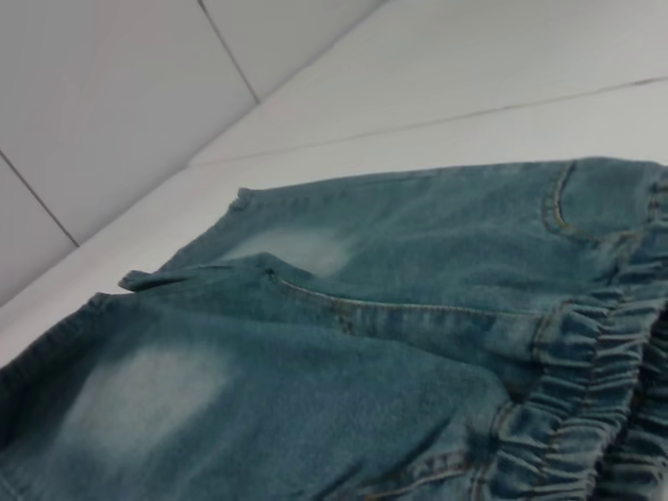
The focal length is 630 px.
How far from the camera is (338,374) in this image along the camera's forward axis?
0.347 m

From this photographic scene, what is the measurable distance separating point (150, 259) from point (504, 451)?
513 mm

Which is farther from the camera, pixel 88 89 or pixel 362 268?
pixel 88 89

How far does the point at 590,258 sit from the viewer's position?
32.6cm

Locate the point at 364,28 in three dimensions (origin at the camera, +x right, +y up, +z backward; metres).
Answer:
(0.044, 0.409, -1.164)

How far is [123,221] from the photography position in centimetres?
87.7

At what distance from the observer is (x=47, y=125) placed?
85.2 cm

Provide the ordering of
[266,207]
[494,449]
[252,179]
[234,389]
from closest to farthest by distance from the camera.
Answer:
[494,449]
[234,389]
[266,207]
[252,179]

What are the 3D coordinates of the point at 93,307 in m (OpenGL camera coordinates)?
(-0.223, -0.050, -0.575)

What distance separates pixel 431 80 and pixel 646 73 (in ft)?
0.934

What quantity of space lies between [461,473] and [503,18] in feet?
2.219

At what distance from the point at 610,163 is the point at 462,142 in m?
0.165

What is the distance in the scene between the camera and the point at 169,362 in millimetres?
459

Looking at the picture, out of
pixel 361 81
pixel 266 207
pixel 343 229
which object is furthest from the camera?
pixel 361 81

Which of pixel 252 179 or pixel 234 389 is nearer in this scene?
pixel 234 389

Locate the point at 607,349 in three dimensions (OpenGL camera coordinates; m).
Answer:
(0.111, -0.041, -0.265)

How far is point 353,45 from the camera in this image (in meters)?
1.094

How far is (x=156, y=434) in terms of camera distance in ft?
1.281

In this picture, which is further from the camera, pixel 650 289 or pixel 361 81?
pixel 361 81

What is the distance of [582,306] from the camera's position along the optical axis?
28.9 cm

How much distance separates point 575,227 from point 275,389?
0.635 feet

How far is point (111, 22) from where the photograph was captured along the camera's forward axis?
89.8cm

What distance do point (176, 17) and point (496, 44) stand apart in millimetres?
501
